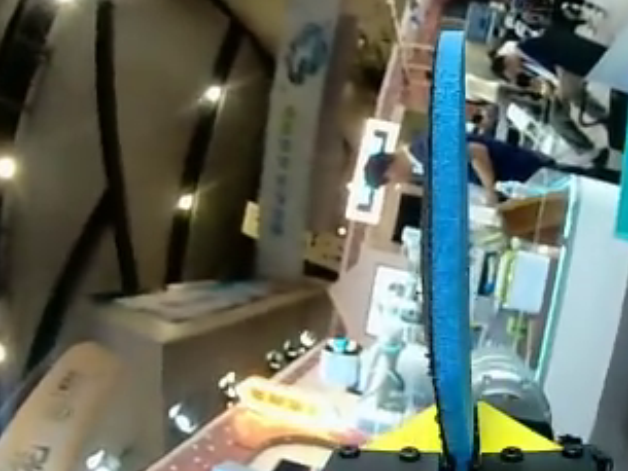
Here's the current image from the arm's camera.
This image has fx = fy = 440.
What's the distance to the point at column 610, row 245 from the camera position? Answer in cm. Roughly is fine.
About 112 centimetres.
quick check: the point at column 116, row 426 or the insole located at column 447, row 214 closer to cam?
The insole located at column 447, row 214.
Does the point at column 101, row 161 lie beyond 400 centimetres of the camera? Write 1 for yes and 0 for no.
1
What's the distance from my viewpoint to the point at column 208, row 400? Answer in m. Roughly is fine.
About 5.41 metres.
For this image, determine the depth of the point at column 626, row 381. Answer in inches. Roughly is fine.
About 25 inches.
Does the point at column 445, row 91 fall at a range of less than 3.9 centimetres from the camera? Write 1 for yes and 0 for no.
0
